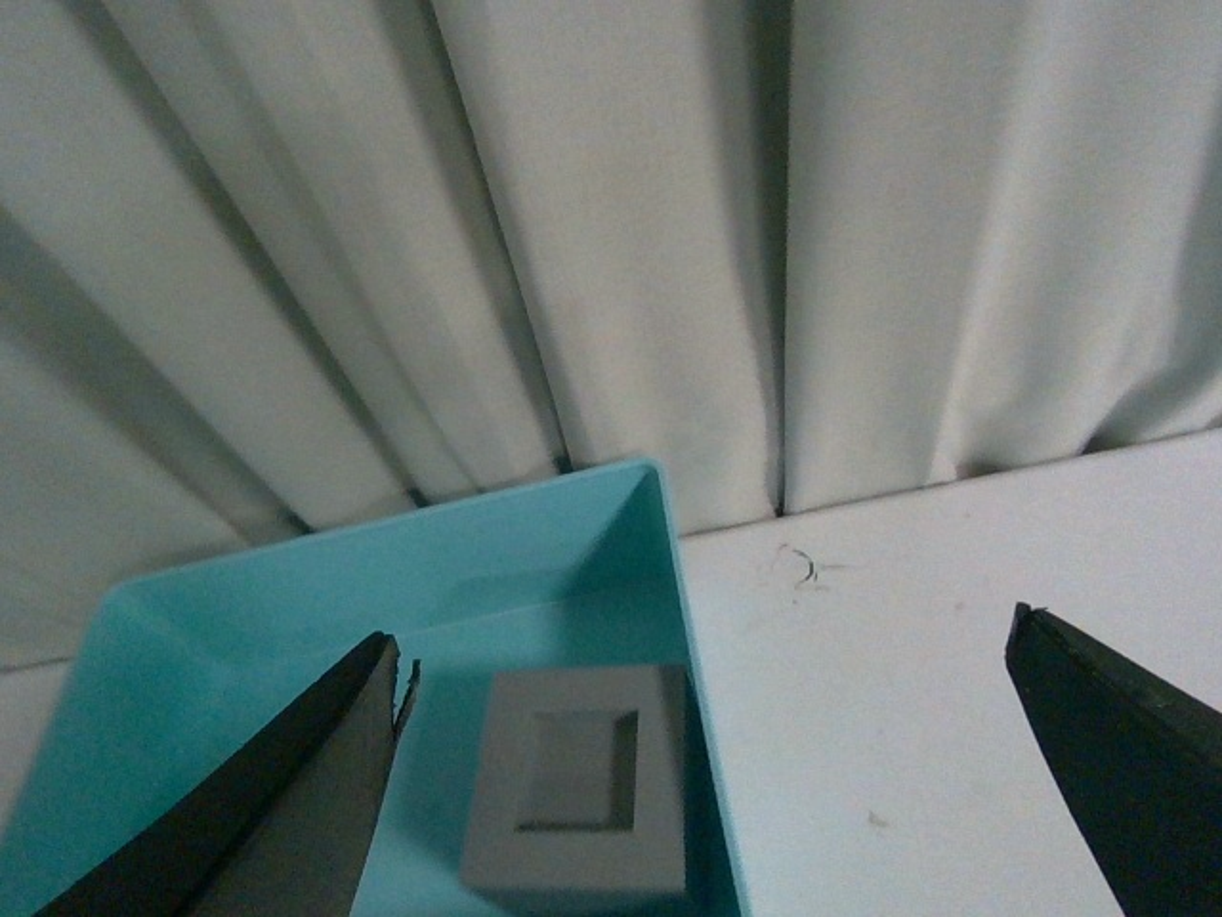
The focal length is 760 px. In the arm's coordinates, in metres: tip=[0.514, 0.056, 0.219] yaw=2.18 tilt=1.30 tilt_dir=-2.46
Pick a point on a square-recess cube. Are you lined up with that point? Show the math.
Square-recess cube: at (577, 780)
Going straight down, the gripper lands: below the image
Gap right in the image ≈ -0.072 m
Gap up in the image ≈ 0.068 m
Image right, in the arm's axes = (cos(yaw), sin(yaw)) = (cos(2.18), sin(2.18)) = (-0.572, 0.820)
Image up, in the arm's axes = (-sin(yaw), cos(yaw)) = (-0.820, -0.572)
Move = gap right × image right + gap up × image up = -0.072 × (-0.572, 0.820) + 0.068 × (-0.820, -0.572) = (-0.015, -0.098) m
New position = tip + move = (0.514, 0.056) + (-0.015, -0.098) = (0.499, -0.042) m
Distance to move = √((-0.015)² + (-0.098)²) = 0.099 m
Lined up (within 0.02 m)? 0.099 ≥ 0.02, so no
